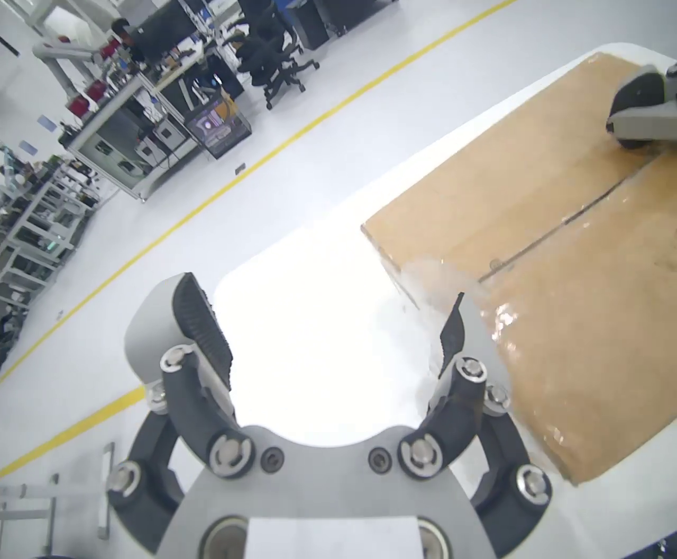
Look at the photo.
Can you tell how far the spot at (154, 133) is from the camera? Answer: 2.58 m
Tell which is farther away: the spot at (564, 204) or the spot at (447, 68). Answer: The spot at (447, 68)
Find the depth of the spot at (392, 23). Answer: 2.29 m
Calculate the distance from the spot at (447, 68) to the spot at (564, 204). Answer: 2.08 m
